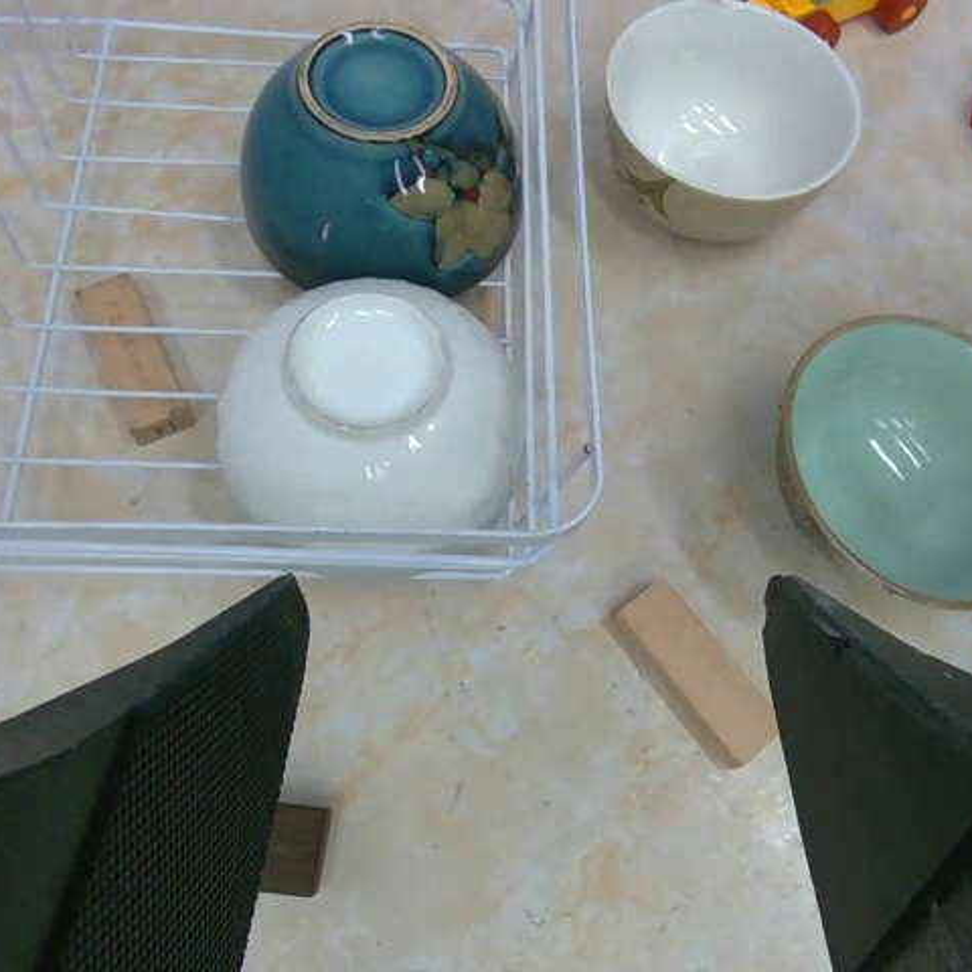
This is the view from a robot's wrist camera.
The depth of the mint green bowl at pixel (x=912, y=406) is 36.5 centimetres.
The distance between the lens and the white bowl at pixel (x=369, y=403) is 28.6 centimetres.
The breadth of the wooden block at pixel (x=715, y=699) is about 2.9 centimetres.
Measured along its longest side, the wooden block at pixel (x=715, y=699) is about 7.4 centimetres.
